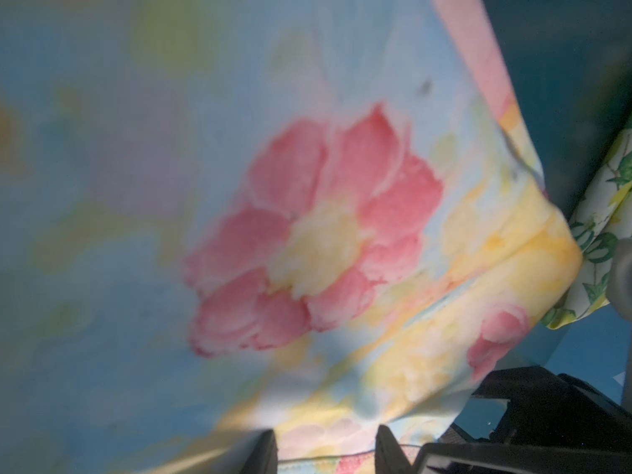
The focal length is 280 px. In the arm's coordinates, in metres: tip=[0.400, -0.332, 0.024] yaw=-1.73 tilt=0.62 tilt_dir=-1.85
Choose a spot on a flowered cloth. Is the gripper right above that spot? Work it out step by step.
Flowered cloth: pixel (620, 194)
Spot straight below the gripper: (319, 424)
Gap right in the picture: about 0.211 m
Gap up in the picture: about 0.044 m
Picture right, in the arm's axes = (cos(yaw), sin(yaw)) = (cos(-1.73), sin(-1.73)) = (-0.159, -0.987)
Picture up, in the arm's axes = (-sin(yaw), cos(yaw)) = (0.987, -0.159)
Move = gap right * picture right + gap up * picture up = 0.211 * (-0.159, -0.987) + 0.044 * (0.987, -0.159) = (0.010, -0.215) m
New position = tip + move = (0.400, -0.332) + (0.010, -0.215) = (0.410, -0.547) m
Length of the move = sqrt(0.010^2 + (-0.215)^2) = 0.215 m
Lined up (within 0.02 m)? 0.215 >= 0.02, so no
